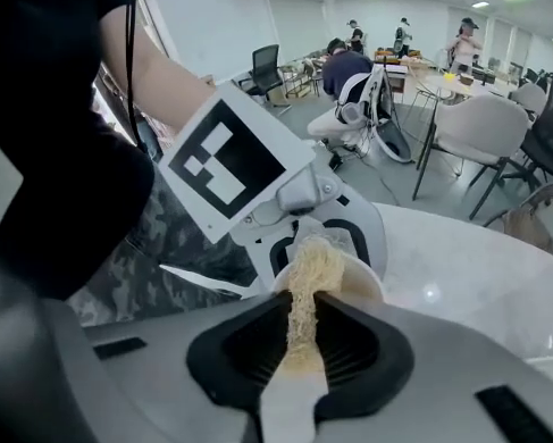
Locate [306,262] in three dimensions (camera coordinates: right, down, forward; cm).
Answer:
(1.8, 2.7, 10.8)

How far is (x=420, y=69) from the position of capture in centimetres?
169.8

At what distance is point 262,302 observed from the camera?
93mm

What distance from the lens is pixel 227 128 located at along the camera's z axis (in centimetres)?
8.3

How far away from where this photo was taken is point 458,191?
2.651ft

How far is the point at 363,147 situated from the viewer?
1248 millimetres

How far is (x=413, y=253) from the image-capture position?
17.8 cm

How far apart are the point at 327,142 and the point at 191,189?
156.5 centimetres

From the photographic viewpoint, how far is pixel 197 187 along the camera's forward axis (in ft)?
0.33

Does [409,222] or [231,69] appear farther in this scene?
[231,69]

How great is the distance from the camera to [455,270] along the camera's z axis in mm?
144

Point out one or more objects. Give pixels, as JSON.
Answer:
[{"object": "cup", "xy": [366, 278]}]

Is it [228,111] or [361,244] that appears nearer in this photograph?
[228,111]

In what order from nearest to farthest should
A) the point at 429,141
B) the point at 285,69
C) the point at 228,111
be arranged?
1. the point at 228,111
2. the point at 429,141
3. the point at 285,69

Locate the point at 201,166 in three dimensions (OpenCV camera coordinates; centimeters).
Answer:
(-4.4, -3.1, 9.4)

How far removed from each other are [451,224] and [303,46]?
14.431 feet

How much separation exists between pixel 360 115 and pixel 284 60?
2.80m

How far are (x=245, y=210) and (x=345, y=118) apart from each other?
4.395 feet
